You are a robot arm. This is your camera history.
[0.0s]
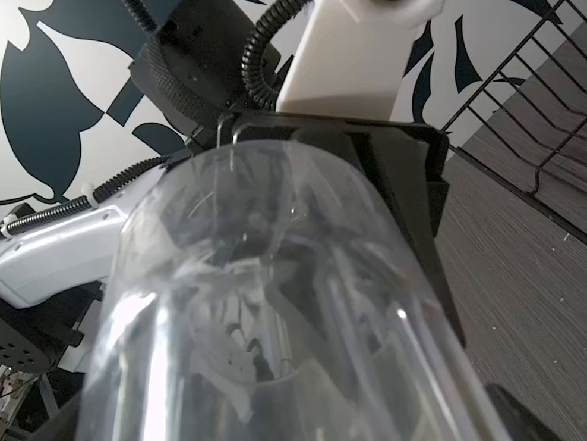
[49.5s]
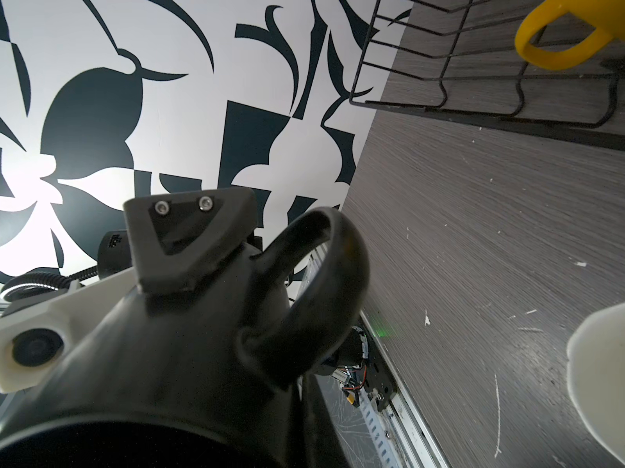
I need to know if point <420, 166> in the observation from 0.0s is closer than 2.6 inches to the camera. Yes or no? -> no
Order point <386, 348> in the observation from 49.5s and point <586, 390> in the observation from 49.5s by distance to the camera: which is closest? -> point <586, 390> in the observation from 49.5s
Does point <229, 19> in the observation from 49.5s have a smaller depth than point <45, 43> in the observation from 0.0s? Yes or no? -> yes
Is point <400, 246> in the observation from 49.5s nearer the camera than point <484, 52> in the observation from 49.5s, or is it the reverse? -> point <484, 52> in the observation from 49.5s
